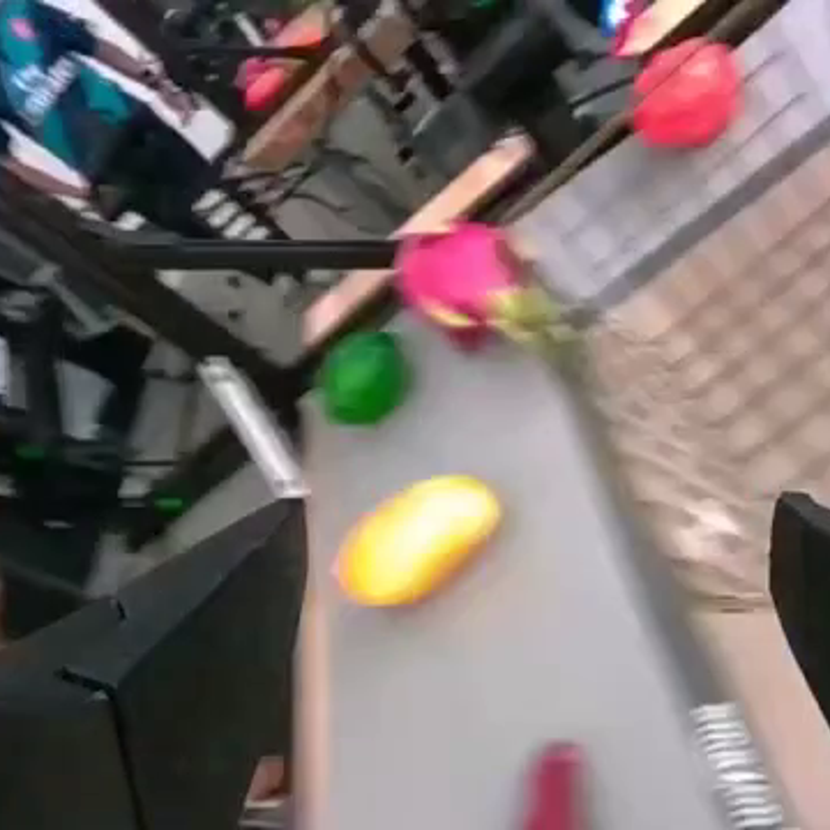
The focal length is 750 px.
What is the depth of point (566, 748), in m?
0.369
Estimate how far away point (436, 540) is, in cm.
45.9
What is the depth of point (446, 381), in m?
0.618
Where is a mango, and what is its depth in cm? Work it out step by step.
Position in the image: (420, 536)
Endpoints: (343, 590), (493, 491)
Span in pixels = sqrt((493 - 343)^2 + (590 - 491)^2) = 180 px
Real span ≈ 11.5 cm
Depth = focal length * real span / span in pixels = 750 * 11.5 / 180 = 47.9 cm
